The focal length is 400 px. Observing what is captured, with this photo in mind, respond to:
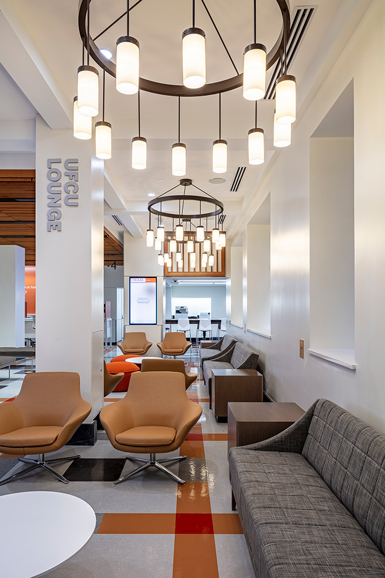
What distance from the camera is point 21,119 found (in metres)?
4.49

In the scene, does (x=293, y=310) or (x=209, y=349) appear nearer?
(x=293, y=310)

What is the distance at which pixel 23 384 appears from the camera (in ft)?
13.0

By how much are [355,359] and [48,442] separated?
2473mm

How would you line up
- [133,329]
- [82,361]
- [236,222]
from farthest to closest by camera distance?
1. [133,329]
2. [236,222]
3. [82,361]

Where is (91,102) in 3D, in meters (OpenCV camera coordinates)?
(-0.47, -0.86, 1.85)

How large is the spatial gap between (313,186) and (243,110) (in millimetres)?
1327

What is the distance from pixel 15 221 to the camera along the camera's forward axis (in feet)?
28.5

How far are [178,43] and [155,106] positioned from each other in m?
1.05

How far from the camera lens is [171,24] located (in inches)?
120

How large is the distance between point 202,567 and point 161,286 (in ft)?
31.1

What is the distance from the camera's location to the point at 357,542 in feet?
5.82

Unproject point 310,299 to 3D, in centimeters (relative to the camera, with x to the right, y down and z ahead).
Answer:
(112, 10, 378)

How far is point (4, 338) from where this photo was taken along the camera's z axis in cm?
1127

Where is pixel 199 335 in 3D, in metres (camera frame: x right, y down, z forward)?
(0.28, 1.87, 16.12)

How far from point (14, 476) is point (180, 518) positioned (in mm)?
1551

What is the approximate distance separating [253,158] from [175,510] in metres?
2.49

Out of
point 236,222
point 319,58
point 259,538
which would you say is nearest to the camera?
point 259,538

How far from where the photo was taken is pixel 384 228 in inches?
93.8

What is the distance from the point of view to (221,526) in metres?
2.70

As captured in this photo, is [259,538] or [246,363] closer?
[259,538]

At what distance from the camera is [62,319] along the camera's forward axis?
437cm

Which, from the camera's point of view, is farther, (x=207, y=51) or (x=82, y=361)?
(x=82, y=361)
